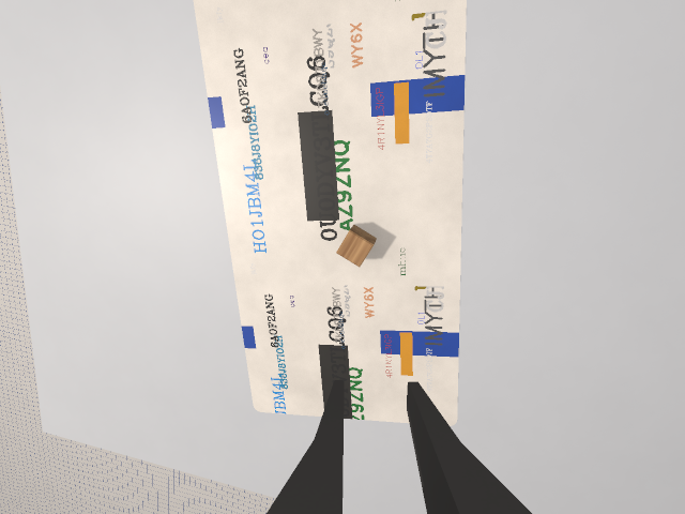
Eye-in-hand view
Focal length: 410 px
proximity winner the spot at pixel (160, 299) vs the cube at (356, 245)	The cube at (356, 245).
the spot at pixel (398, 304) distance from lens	41.7 centimeters.
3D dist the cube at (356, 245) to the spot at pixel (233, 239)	13.8 centimeters.
